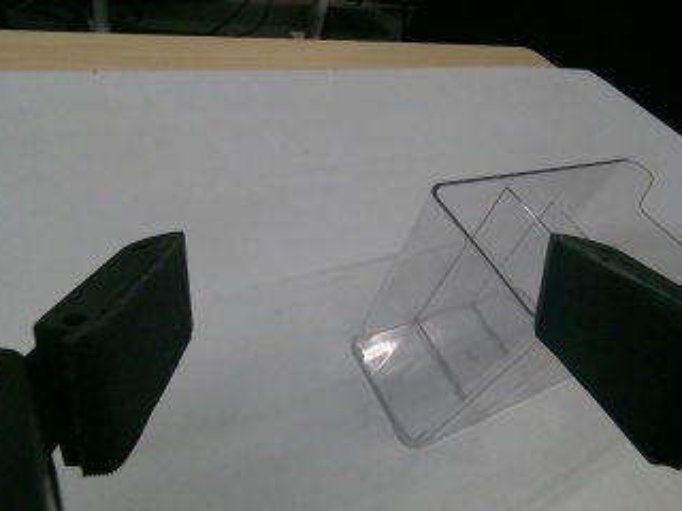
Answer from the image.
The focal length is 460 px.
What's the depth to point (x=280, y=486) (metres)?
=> Maybe 0.181 metres.
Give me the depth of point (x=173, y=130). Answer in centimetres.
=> Point (x=173, y=130) sits about 30.4 centimetres away.
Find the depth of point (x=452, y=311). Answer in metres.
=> Maybe 0.166 metres.
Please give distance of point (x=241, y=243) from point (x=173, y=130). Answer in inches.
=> 4.2 inches or so.
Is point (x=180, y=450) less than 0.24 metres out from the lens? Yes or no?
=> Yes.
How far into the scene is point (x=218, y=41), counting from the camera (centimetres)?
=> Maybe 44.0 centimetres.
